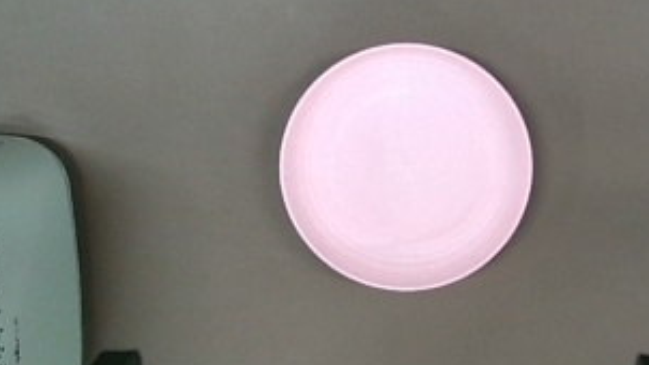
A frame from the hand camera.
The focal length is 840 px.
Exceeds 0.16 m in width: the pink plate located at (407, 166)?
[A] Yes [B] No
[A] Yes
